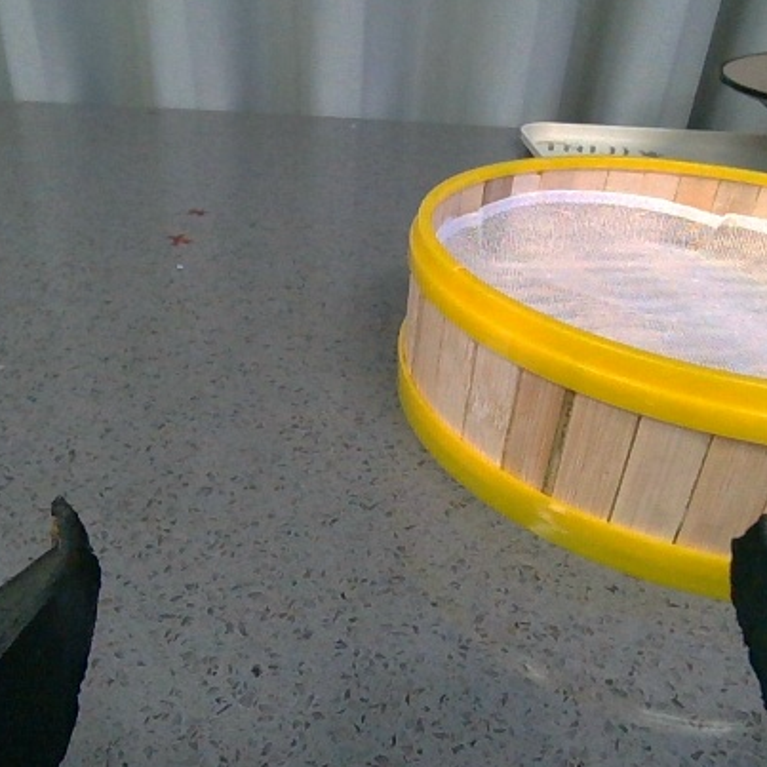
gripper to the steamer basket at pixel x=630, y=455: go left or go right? right
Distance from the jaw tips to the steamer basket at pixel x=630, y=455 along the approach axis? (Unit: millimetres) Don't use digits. ninety millimetres
